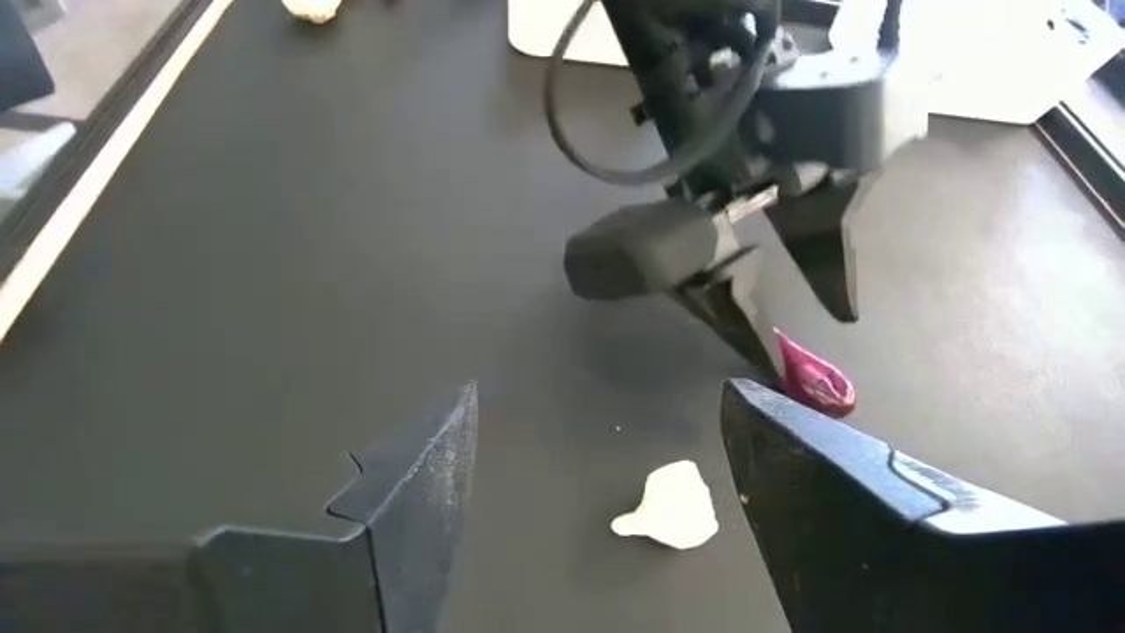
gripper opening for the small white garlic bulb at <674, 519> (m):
0.030
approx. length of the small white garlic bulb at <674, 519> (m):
0.044
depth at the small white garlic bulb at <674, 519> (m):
0.245
